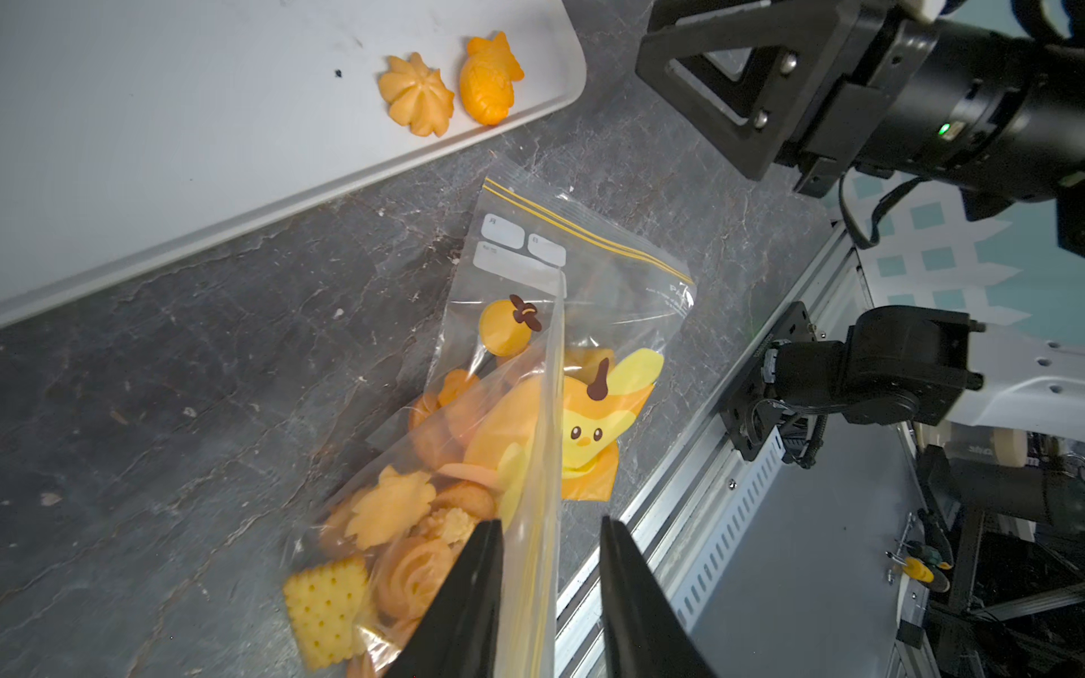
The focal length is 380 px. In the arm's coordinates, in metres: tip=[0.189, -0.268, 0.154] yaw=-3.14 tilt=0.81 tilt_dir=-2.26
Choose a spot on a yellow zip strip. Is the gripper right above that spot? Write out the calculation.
Yellow zip strip: at (570, 229)
Going straight down, the gripper lands at: (423, 463)
Error right in the picture ≈ 0.103 m
Error up in the picture ≈ 0.139 m
Picture right, in the arm's axes = (cos(yaw), sin(yaw)) = (cos(-3.14), sin(-3.14)) = (-1.000, -0.002)
Picture up, in the arm's axes = (-sin(yaw), cos(yaw)) = (0.002, -1.000)
Move = error right * picture right + error up * picture up = 0.103 * (-1.000, -0.002) + 0.139 * (0.002, -1.000) = (-0.103, -0.139) m
Target = tip + move = (0.189, -0.268) + (-0.103, -0.139) = (0.086, -0.407) m
Distance to move = sqrt((-0.103)^2 + (-0.139)^2) = 0.173 m
Lined up (within 0.02 m)? 0.173 >= 0.02, so no
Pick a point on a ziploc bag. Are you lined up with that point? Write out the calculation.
Ziploc bag: at (370, 559)
Going straight down, the gripper lands at: (423, 463)
Error right in the picture ≈ -0.022 m
Error up in the picture ≈ -0.037 m
Picture right, in the arm's axes = (cos(yaw), sin(yaw)) = (cos(-3.14), sin(-3.14)) = (-1.000, -0.002)
Picture up, in the arm's axes = (-sin(yaw), cos(yaw)) = (0.002, -1.000)
Move = error right * picture right + error up * picture up = -0.022 * (-1.000, -0.002) + (-0.037) * (0.002, -1.000) = (0.022, 0.037) m
Target = tip + move = (0.189, -0.268) + (0.022, 0.037) = (0.211, -0.231) m
Distance to move = sqrt(0.022^2 + 0.037^2) = 0.043 m
Lined up (within 0.02 m)? 0.043 >= 0.02, so no
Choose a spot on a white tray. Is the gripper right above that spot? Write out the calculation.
White tray: at (182, 121)
Going straight down, the gripper lands at: (423, 463)
Error right in the picture ≈ -0.104 m
Error up in the picture ≈ 0.144 m
Picture right, in the arm's axes = (cos(yaw), sin(yaw)) = (cos(-3.14), sin(-3.14)) = (-1.000, -0.002)
Picture up, in the arm's axes = (-sin(yaw), cos(yaw)) = (0.002, -1.000)
Move = error right * picture right + error up * picture up = -0.104 * (-1.000, -0.002) + 0.144 * (0.002, -1.000) = (0.104, -0.144) m
Target = tip + move = (0.189, -0.268) + (0.104, -0.144) = (0.293, -0.412) m
Distance to move = sqrt(0.104^2 + (-0.144)^2) = 0.178 m
Lined up (within 0.02 m)? 0.178 >= 0.02, so no
